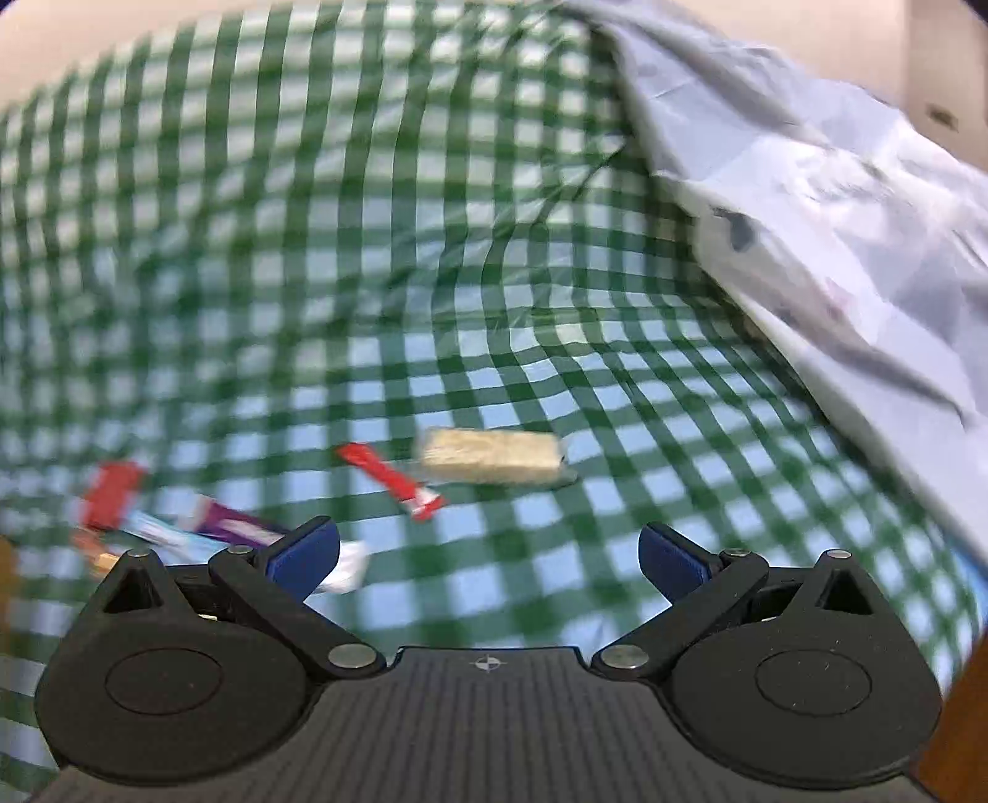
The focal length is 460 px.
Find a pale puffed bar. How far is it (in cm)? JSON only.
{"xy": [468, 456], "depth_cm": 35.2}
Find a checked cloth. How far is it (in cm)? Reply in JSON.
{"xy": [283, 235], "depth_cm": 42.0}
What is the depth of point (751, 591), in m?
0.072
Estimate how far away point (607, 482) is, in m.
0.363
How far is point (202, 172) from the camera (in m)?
0.379
